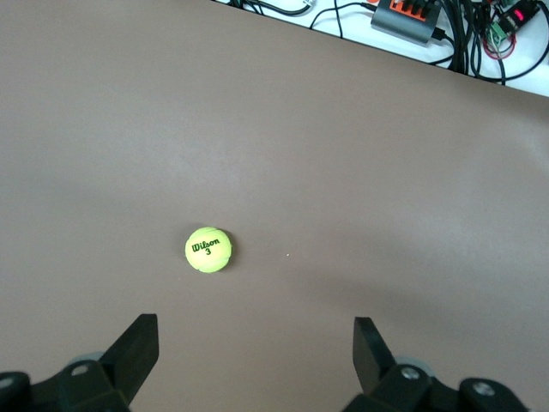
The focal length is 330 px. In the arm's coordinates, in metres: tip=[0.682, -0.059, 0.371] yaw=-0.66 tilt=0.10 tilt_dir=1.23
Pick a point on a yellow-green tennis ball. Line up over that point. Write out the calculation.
Yellow-green tennis ball: at (208, 249)
Going straight down, the gripper lands at: (278, 249)
Offset right in the image ≈ -0.100 m
Offset up in the image ≈ 0.008 m
Image right, in the arm's axes = (cos(yaw), sin(yaw)) = (cos(-0.66), sin(-0.66)) = (0.790, -0.613)
Image up, in the arm's axes = (-sin(yaw), cos(yaw)) = (0.613, 0.790)
Move = offset right × image right + offset up × image up = -0.100 × (0.790, -0.613) + 0.008 × (0.613, 0.790) = (-0.074, 0.068) m
Target = tip + move = (0.682, -0.059) + (-0.074, 0.068) = (0.608, 0.009) m
Distance to move = √((-0.074)² + 0.068²) = 0.100 m
Lined up already (within 0.02 m)? 0.100 ≥ 0.02, so no
